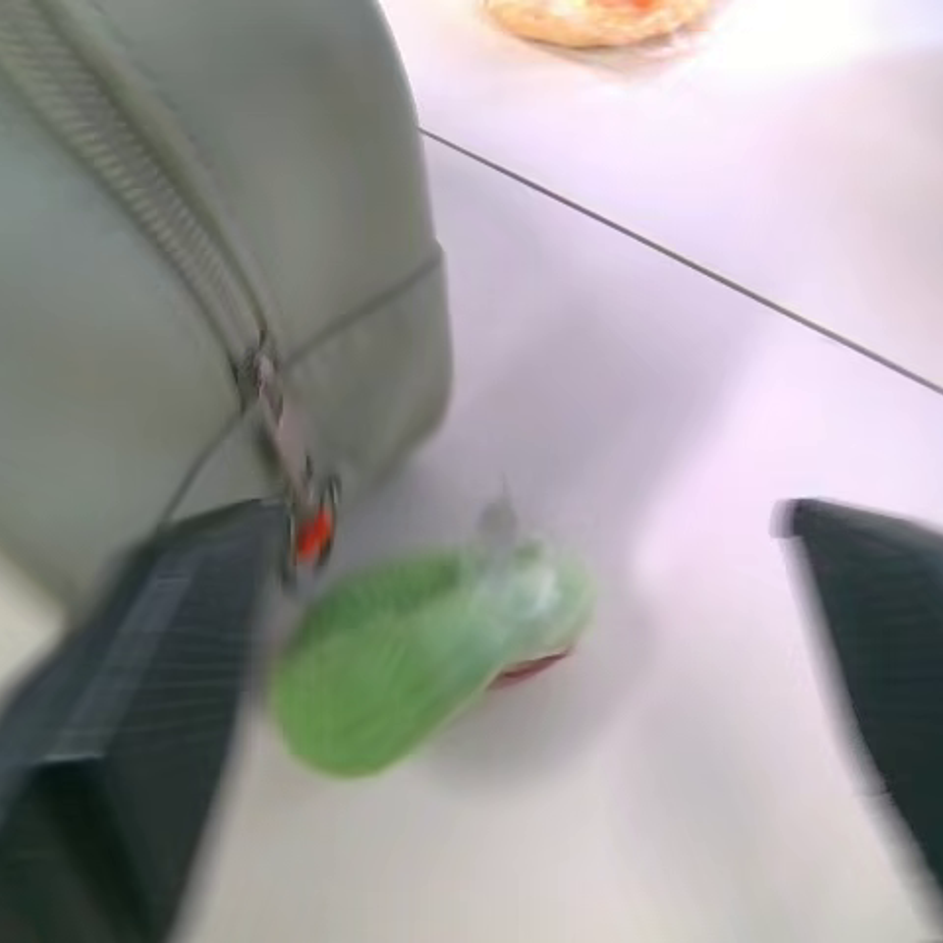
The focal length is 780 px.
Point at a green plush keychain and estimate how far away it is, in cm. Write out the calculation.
Position in the image: (413, 637)
Edges: (378, 568), (465, 703)
Apparent size = √((465 - 378)² + (703 - 568)²) = 161 px
Real size ≈ 3.2 cm
Distance = focal length · real size / apparent size = 780 · 3.2 / 161 = 15.5 cm
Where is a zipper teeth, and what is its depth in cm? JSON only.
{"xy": [14, 30], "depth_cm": 9.0}
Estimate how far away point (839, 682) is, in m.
0.093
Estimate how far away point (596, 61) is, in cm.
28.7
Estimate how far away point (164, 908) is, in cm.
6.7
